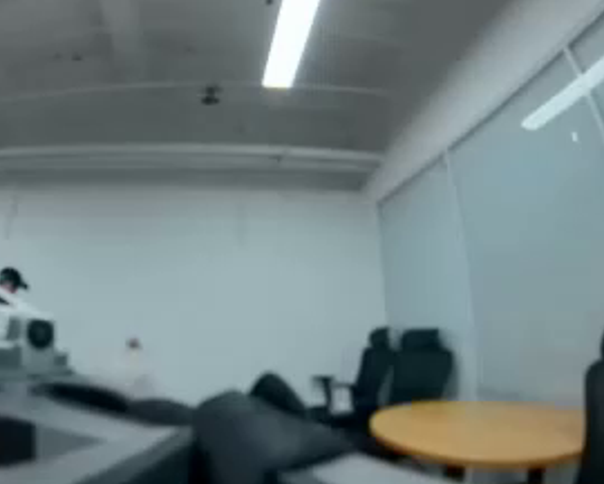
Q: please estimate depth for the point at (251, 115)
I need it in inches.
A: around 134.3 in
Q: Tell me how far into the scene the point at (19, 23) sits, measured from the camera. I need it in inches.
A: around 80.0 in
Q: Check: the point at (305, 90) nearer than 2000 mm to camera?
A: nope
